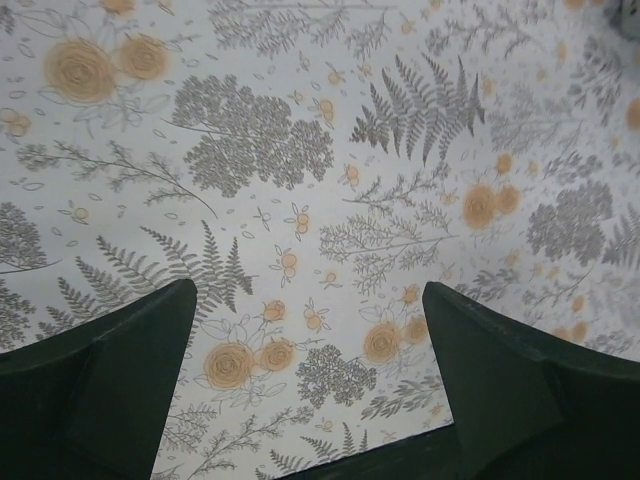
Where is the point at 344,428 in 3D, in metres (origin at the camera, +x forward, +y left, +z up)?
(0.371, -0.031, -0.176)

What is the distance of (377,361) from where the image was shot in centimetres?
37.7

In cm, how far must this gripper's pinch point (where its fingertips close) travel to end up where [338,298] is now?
20.7

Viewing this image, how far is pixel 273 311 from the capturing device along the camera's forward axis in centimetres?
32.9

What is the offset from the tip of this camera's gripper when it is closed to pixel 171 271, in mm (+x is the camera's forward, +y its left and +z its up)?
(144, 104, -3)

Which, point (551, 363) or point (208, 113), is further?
point (208, 113)

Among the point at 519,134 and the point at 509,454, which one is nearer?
the point at 509,454

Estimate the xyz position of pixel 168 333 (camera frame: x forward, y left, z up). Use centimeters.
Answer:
(12.5, 4.6, -2.9)

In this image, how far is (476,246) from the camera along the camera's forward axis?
41.0 centimetres

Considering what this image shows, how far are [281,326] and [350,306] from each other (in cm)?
6.7

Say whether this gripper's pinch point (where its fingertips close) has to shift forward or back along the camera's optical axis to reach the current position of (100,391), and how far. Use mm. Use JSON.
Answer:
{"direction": "back", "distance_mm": 64}

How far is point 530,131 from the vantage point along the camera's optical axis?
0.422 metres

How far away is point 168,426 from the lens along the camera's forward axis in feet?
1.003

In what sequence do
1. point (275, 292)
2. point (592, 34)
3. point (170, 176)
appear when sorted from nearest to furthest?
point (170, 176), point (275, 292), point (592, 34)

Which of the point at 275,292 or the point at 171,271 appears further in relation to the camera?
the point at 275,292

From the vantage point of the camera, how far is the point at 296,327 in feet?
1.113

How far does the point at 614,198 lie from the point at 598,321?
0.161m

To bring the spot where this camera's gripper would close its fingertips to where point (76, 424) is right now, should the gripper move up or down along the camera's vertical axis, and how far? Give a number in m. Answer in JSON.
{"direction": "down", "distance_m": 0.018}

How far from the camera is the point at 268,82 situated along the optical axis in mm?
306

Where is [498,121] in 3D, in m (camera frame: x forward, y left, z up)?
(0.402, -0.193, 0.126)

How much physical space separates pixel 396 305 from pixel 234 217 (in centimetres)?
17.8

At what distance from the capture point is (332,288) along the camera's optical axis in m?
0.349

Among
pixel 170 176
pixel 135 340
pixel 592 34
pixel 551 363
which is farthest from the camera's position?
pixel 592 34

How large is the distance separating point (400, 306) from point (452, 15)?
0.280 meters

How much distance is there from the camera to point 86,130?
261mm

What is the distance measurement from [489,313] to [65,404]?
10.4 centimetres

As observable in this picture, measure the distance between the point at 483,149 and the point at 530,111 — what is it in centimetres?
7.8
